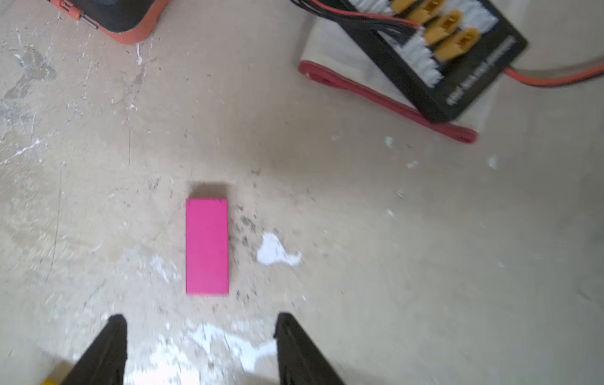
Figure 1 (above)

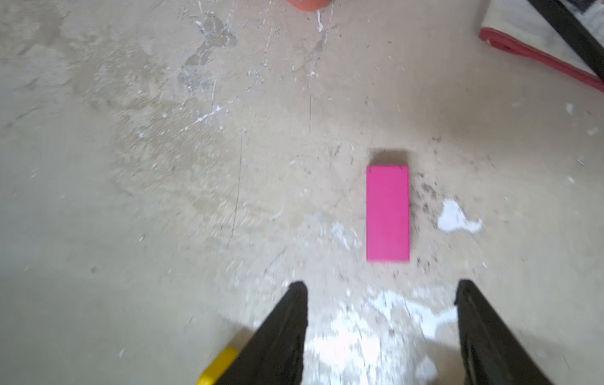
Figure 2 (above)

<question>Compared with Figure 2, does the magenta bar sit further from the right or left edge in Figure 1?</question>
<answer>right</answer>
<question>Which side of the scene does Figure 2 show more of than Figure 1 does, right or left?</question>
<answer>left</answer>
